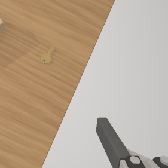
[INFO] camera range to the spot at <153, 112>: 49.6in
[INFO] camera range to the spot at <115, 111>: 46.2in
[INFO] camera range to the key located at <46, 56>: 15.1in
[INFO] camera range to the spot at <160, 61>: 52.9in
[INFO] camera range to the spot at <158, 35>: 54.3in
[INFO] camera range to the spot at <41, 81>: 14.7in
